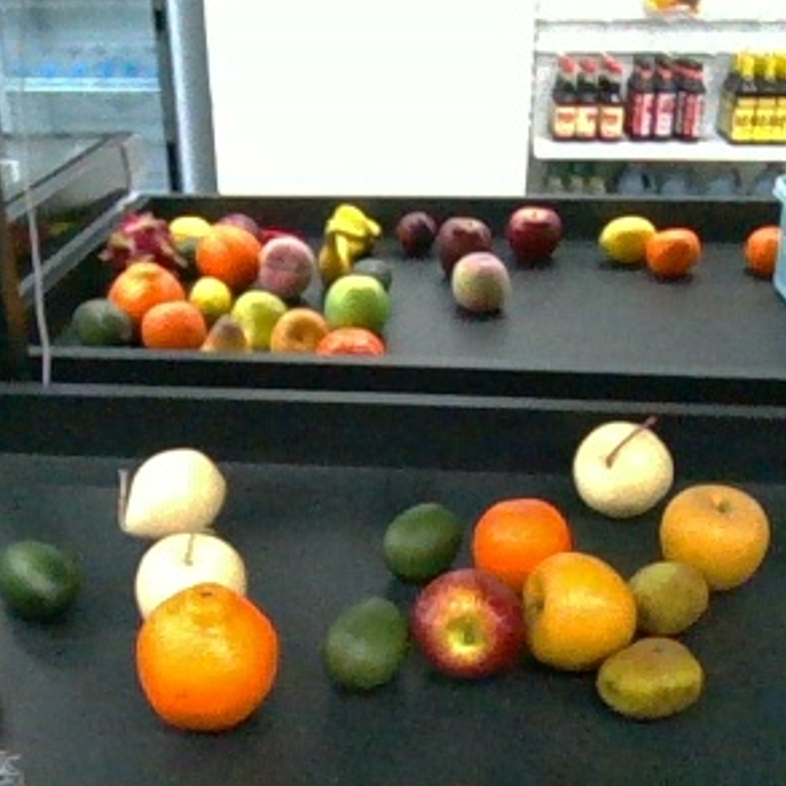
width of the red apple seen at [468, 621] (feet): 0.3
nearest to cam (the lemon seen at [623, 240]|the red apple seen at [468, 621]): red apple
